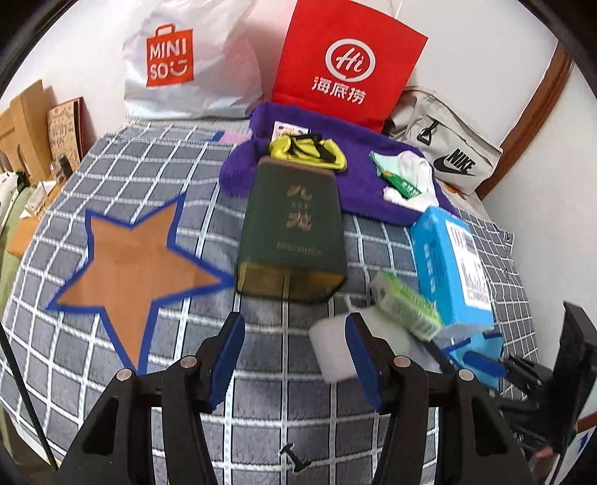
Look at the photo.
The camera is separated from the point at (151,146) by twenty-five centimetres.
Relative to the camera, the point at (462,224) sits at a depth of twenty-five centimetres.
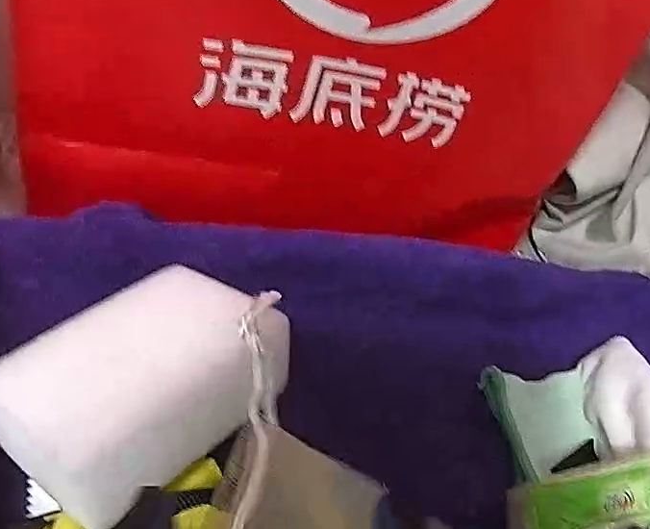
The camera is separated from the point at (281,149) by twenty-one centimetres.
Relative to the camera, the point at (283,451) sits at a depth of fifteen centimetres.
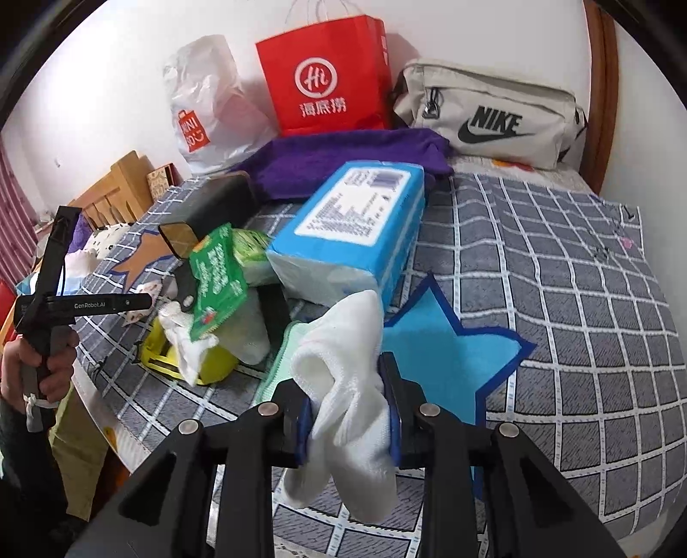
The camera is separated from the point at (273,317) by twenty centimetres.
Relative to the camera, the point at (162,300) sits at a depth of twenty-five centimetres.
